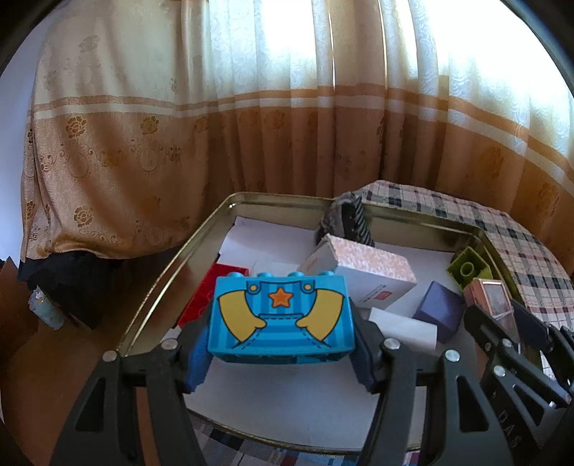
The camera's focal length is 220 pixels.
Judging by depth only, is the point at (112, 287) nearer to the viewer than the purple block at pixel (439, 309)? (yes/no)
no
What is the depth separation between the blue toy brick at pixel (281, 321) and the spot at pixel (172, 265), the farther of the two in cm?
5.3 centimetres
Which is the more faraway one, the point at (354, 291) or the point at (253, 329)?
the point at (354, 291)
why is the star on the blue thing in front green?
the star isn't green, it's orange.
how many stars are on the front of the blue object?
just one
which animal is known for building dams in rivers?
the beaver
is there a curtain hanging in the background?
yes, a curtain hangs behind the bin.
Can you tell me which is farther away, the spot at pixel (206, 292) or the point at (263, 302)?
the spot at pixel (206, 292)
